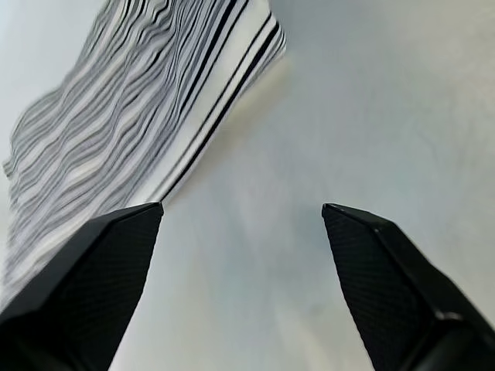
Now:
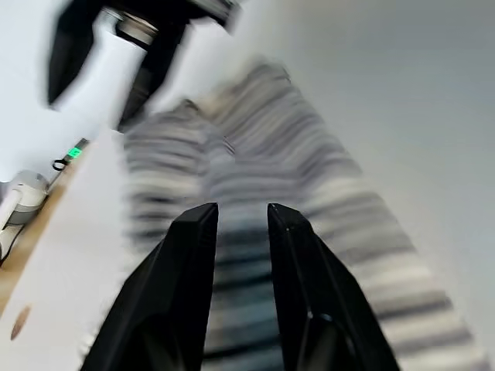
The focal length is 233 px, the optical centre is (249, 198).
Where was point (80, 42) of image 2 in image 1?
out of view
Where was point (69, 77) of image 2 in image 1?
out of view
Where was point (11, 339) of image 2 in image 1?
out of view
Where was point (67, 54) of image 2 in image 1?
out of view
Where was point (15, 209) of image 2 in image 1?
out of view
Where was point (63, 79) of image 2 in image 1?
out of view
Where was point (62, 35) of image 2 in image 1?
out of view
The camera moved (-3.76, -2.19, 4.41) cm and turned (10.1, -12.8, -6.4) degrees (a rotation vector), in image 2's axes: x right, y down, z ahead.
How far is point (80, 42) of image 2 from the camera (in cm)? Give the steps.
Same point in image 1: out of view, so can't triangulate
Depth ≈ 13.1 cm
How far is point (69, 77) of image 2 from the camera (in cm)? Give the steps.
Same point in image 1: out of view, so can't triangulate
Depth ≈ 12.9 cm
